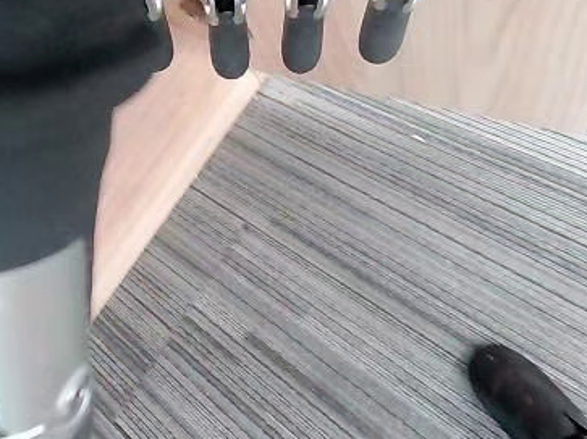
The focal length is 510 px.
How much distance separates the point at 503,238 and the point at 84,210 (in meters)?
0.611

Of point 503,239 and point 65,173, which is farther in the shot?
point 503,239

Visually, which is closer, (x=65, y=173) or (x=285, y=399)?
(x=65, y=173)

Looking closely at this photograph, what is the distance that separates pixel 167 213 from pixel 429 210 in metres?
0.336

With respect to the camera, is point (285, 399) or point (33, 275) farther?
point (285, 399)

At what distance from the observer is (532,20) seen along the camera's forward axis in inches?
17.61

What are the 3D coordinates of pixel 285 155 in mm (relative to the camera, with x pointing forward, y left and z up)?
(699, 12, 87)

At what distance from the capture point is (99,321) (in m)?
0.653

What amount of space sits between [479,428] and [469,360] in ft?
0.212

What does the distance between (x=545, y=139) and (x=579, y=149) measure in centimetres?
3.5

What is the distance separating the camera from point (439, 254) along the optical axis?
62.1cm

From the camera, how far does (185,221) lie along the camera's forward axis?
68.6 cm

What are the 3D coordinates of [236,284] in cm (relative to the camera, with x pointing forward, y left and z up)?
(64.0, 7.1, -8.2)

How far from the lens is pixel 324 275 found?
24.80 inches

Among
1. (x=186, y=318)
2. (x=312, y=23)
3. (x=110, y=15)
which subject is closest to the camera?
(x=110, y=15)

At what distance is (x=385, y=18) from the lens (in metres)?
0.165

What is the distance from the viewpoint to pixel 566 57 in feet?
1.569

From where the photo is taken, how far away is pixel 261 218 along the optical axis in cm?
67.0

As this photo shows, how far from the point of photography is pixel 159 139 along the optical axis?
66.2cm

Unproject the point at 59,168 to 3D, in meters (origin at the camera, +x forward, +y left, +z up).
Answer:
(0.058, 0.028, 0.006)

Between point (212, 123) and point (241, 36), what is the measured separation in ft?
1.804

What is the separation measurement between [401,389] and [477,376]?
74mm

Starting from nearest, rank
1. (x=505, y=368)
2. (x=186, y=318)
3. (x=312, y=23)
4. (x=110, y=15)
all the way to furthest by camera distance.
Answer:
(x=110, y=15) → (x=312, y=23) → (x=505, y=368) → (x=186, y=318)
